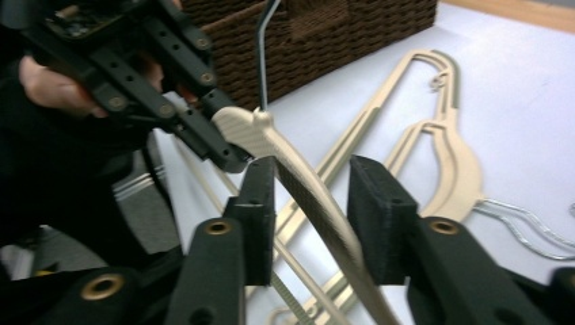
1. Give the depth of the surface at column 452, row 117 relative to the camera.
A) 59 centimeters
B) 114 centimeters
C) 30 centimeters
C
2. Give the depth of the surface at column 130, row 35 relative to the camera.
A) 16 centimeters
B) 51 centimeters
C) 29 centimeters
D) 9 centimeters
A
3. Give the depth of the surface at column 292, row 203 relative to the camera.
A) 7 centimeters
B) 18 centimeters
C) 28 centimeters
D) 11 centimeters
C
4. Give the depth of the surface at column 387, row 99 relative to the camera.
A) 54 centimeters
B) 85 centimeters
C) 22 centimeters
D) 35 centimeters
D
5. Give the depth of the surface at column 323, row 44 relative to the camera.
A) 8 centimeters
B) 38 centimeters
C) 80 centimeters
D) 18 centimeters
B
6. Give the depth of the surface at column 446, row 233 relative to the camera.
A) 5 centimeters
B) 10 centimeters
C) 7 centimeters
C
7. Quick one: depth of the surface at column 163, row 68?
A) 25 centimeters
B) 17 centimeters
B
